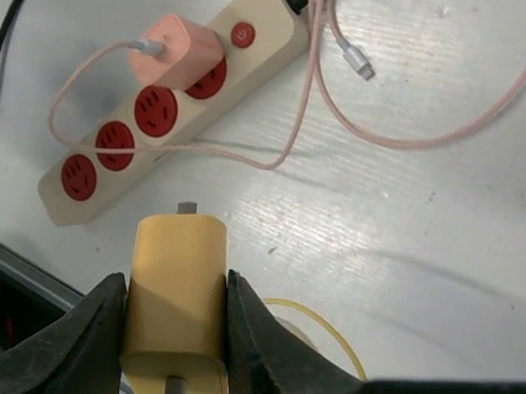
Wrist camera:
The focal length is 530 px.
Compute the depth of the pink plastic adapter in camera coordinates.
A: 301 mm
B: 28 mm
C: 62 mm
D: 137 mm
A
Compute the depth of the white tabletop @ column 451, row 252 in camera coordinates.
A: 142 mm
B: 304 mm
C: 31 mm
D: 66 mm
B
Compute the depth of the yellow boxy plastic plug in camera coordinates.
A: 297 mm
B: 142 mm
B
Compute the depth of the beige plastic power strip in camera coordinates.
A: 43 mm
B: 380 mm
C: 89 mm
D: 184 mm
B
Would a ruler show the pink plastic adapter as wider than 90 mm?
A: Yes
B: No
B
